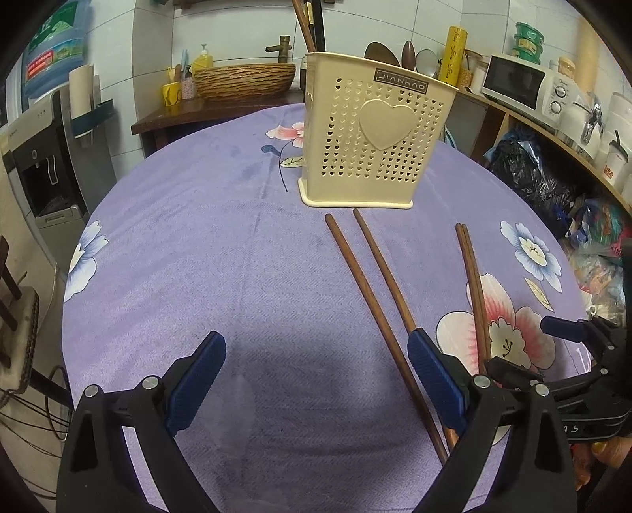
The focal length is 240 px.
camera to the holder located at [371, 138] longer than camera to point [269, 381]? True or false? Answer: True.
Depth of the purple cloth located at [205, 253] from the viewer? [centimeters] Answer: Roughly 18.7 cm.
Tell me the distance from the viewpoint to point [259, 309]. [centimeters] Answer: Roughly 16.0 cm.
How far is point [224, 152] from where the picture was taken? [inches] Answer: Roughly 12.7 in.
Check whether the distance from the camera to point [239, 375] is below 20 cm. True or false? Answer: True.
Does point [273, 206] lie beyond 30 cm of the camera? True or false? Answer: False.
